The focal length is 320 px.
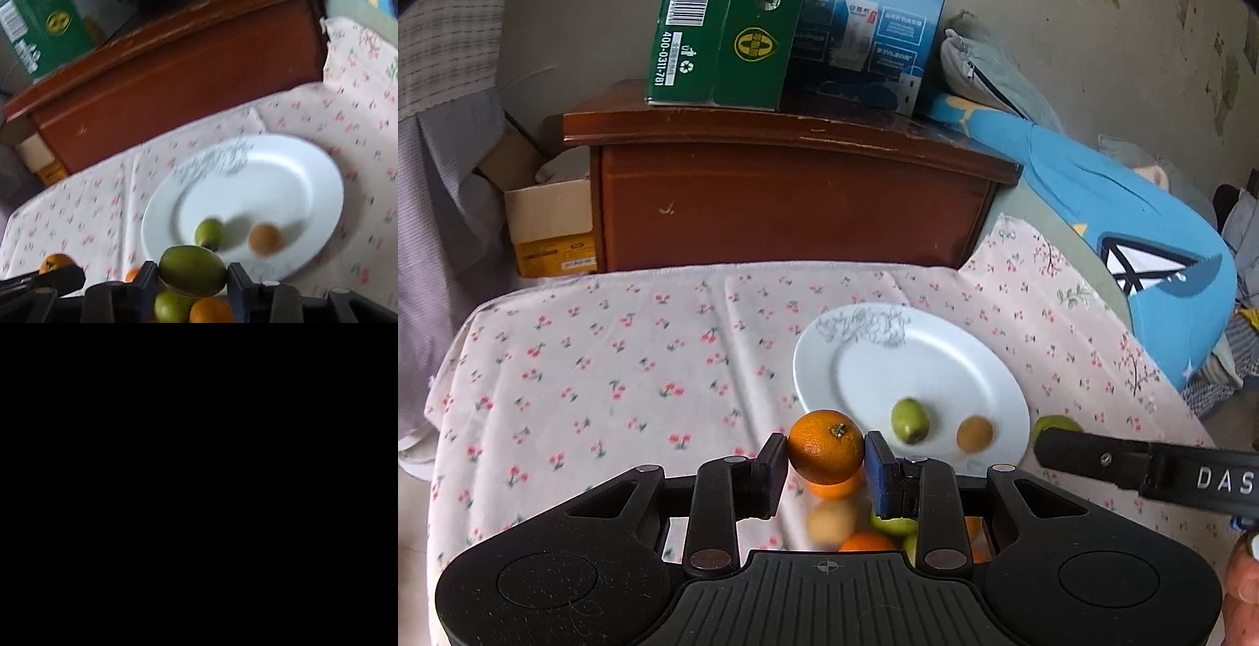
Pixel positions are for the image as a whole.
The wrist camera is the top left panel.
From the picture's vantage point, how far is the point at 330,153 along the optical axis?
13.00 inches

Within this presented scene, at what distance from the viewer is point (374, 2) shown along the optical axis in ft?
0.861

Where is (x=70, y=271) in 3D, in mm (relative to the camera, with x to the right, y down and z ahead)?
(-72, 60, 162)

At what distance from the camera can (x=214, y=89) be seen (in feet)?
1.457

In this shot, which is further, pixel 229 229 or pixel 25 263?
pixel 25 263

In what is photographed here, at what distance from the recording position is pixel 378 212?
0.820 feet

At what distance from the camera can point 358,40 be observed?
0.323 meters

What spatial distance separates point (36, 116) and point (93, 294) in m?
0.423

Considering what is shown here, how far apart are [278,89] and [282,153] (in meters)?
0.148

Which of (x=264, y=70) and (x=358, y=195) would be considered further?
(x=264, y=70)

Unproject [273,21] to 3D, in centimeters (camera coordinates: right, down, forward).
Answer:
(9.9, -18.9, 39.2)

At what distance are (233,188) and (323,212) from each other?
106 millimetres

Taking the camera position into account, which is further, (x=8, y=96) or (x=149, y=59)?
(x=8, y=96)

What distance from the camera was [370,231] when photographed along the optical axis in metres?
0.239

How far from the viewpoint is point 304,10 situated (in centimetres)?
38.5

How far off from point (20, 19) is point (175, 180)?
296 millimetres

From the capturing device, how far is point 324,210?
26.1 centimetres
